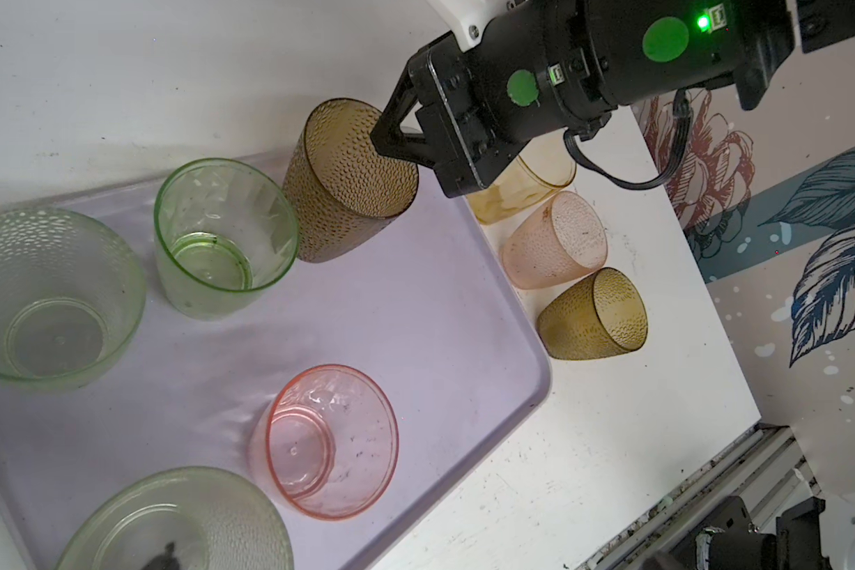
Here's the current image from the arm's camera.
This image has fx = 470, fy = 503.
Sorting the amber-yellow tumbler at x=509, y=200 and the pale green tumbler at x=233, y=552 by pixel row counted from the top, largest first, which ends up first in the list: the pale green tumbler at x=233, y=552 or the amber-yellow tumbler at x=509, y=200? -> the pale green tumbler
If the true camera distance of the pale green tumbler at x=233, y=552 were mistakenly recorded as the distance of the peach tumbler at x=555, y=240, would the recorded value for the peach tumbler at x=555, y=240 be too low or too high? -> too low
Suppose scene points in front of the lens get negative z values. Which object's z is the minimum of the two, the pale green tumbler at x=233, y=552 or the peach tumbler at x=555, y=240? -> the peach tumbler
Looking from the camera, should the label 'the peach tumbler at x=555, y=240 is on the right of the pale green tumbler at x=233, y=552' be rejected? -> no
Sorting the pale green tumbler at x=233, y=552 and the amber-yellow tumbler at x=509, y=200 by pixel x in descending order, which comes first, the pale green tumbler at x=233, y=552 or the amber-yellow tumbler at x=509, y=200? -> the amber-yellow tumbler
